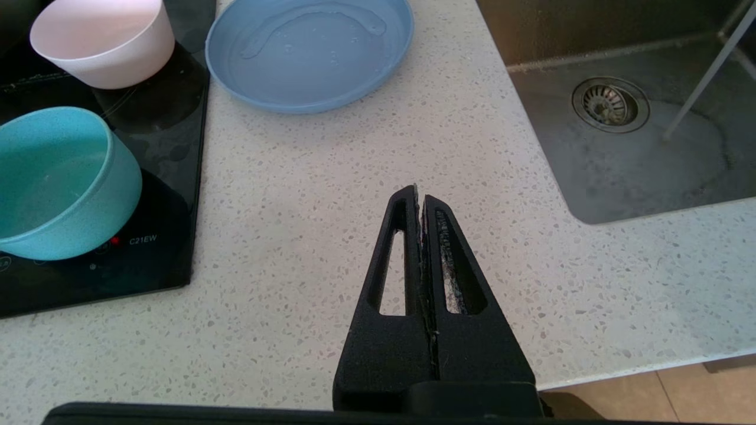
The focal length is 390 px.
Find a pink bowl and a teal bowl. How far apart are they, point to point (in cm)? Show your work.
Pink bowl: pixel (106, 39), depth ≈ 39.9 cm
Teal bowl: pixel (69, 167), depth ≈ 33.3 cm
Gap across the image ≈ 14.5 cm
Depth gap = 39.9 − 33.3 = 6.6 cm
Distance = √(gap across the image² + depth gap²) = √(14.5² + 6.6²) = 15.9 cm
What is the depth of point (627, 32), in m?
0.624
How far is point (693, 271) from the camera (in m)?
0.269
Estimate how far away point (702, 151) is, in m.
0.556
